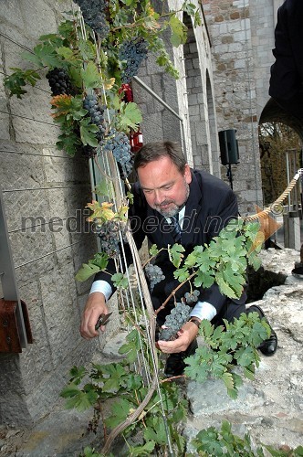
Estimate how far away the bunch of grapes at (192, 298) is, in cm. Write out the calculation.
Edges: (194, 290), (194, 303)
Real size ~ 4.0 cm
Size in pixels = 303 - 290 = 13 px
Focal length ~ 360 px
Distance from the camera = focal length * real size / size in pixels = 360 * 4.0 / 13 = 110.8 cm
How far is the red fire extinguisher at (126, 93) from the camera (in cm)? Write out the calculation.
Edges: (126, 83), (126, 102)
Real size ~ 17.2 cm
Size in pixels = 102 - 83 = 19 px
Distance from the camera = focal length * real size / size in pixels = 360 * 17.2 / 19 = 325.9 cm
